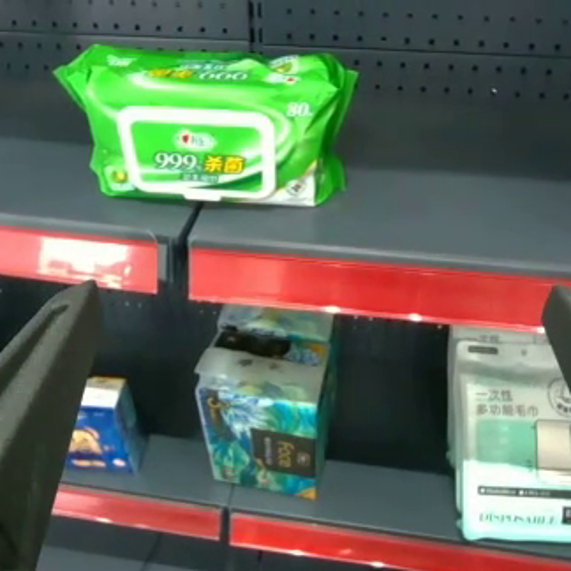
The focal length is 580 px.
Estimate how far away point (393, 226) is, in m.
0.446
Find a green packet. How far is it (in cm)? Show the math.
Pixel: (215, 124)
Opposite edges: (88, 119), (336, 131)
Apparent size = sqrt((336 - 88)**2 + (131 - 119)**2) = 248 px
Real size ~ 18.4 cm
Distance from the camera = focal length * real size / apparent size = 580 * 18.4 / 248 = 43.0 cm
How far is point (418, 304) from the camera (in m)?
0.425
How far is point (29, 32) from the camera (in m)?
0.632
